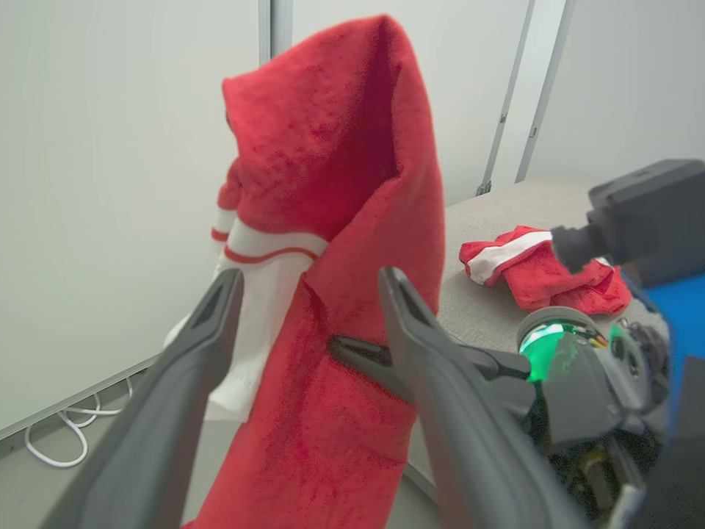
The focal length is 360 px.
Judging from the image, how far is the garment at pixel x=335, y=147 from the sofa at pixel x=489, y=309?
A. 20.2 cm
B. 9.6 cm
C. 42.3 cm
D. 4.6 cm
C. 42.3 cm

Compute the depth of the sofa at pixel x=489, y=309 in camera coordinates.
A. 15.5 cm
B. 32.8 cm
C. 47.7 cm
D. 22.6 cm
C. 47.7 cm

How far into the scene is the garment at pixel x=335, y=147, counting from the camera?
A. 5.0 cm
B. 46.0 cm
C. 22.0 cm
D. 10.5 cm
D. 10.5 cm

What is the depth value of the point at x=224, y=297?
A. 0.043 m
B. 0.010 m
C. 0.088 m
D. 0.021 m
C. 0.088 m

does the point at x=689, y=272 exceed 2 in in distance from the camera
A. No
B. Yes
B. Yes

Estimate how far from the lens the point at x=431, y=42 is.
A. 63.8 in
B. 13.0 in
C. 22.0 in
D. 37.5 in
D. 37.5 in

